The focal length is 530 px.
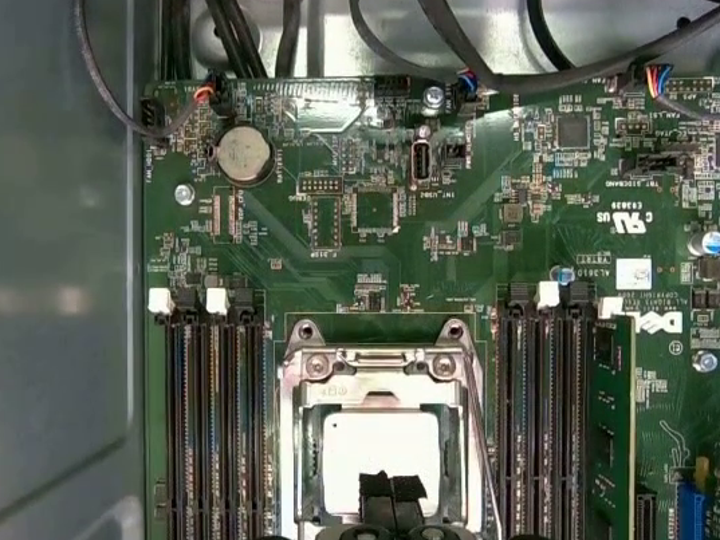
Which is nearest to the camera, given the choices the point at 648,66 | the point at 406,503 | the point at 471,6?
the point at 406,503

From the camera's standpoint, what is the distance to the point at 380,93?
20.2 centimetres

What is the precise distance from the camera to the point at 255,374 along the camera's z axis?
198mm

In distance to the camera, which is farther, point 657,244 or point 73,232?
point 657,244

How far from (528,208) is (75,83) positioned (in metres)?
0.16

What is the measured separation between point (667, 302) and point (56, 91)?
0.22 metres

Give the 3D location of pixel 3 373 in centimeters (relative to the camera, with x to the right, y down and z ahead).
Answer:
(-8.8, 2.6, 12.9)

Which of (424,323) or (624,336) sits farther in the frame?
(424,323)

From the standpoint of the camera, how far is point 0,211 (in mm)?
129

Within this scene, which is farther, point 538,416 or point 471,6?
point 471,6

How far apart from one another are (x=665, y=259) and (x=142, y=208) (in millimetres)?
198

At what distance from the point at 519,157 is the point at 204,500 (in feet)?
0.58

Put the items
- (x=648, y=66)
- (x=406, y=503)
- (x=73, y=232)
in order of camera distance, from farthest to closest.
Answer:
(x=648, y=66)
(x=73, y=232)
(x=406, y=503)

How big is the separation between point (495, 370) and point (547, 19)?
14.0 centimetres

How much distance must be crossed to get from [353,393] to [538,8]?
0.16m

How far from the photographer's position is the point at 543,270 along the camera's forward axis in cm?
19.8

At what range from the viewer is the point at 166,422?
19.5 cm

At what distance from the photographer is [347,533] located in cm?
10.8

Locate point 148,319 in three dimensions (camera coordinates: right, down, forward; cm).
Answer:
(-8.0, 1.9, 19.9)

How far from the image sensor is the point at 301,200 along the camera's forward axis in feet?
0.66

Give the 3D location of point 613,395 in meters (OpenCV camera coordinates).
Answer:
(0.084, 0.042, 0.174)

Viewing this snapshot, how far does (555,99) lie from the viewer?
0.655 feet

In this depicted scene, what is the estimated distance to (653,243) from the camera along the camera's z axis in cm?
19.7
